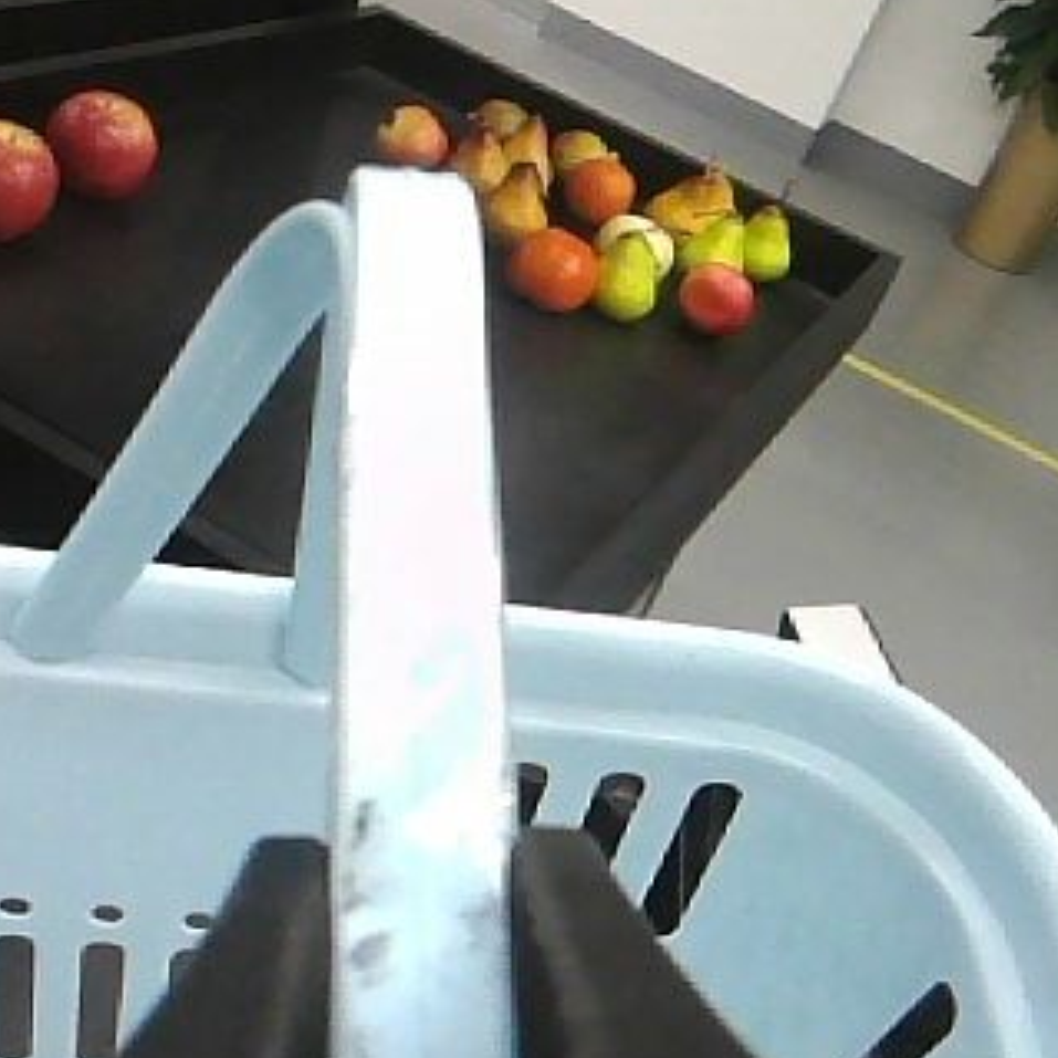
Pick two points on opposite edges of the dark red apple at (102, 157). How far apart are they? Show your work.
True size: about 9.2 cm
Edges: (102, 91), (102, 197)
Apparent size = 197 - 91 = 106 px
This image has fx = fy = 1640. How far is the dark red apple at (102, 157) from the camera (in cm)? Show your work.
Distance = focal length * true size / apparent size = 1640 * 9.2 / 106 = 142.3 cm
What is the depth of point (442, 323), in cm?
14.6
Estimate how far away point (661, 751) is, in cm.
25.6
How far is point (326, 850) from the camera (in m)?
0.11
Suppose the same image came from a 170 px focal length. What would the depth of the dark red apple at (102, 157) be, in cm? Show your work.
Distance = focal length * true size / apparent size = 170 * 9.2 / 106 = 14.8 cm
